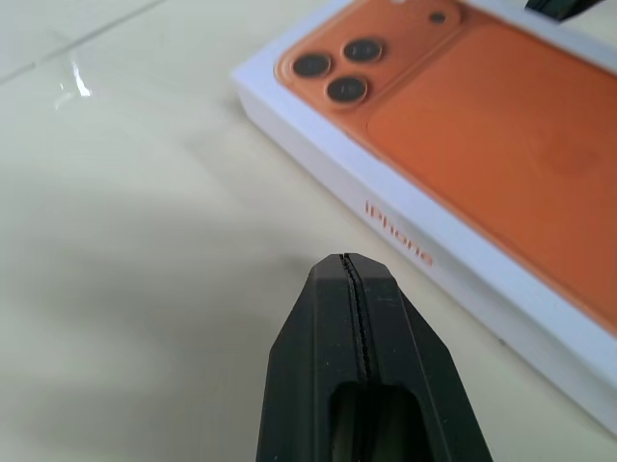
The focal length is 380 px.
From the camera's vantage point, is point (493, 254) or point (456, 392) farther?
point (493, 254)

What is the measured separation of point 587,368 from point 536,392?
16 millimetres

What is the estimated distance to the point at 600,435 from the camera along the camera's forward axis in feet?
0.328

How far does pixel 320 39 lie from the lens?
5.57 inches

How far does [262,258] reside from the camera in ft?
0.408

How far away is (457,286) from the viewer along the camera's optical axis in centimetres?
11.2

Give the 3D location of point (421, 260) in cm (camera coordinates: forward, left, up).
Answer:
(11.7, -3.5, -0.9)

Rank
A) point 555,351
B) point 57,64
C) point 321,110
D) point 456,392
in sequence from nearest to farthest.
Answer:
point 456,392 < point 555,351 < point 321,110 < point 57,64

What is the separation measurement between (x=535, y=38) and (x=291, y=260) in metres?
0.115

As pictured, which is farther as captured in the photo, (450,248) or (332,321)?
(450,248)

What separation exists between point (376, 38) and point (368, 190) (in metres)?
0.062

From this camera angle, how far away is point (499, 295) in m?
0.101

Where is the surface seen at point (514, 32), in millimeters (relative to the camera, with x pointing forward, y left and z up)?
(133, -73, 72)

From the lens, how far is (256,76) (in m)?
0.140

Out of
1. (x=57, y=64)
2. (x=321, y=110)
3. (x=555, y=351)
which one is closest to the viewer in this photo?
(x=555, y=351)

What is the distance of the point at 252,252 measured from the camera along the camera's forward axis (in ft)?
0.414

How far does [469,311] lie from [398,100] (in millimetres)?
72

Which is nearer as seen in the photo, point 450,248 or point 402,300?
point 402,300

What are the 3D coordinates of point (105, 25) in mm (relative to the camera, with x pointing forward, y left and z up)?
(209, 114, 116)

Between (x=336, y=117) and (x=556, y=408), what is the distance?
0.353ft

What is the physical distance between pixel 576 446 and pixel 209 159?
14.8cm

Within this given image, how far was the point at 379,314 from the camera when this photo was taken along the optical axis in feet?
0.219

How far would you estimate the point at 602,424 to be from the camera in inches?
4.09
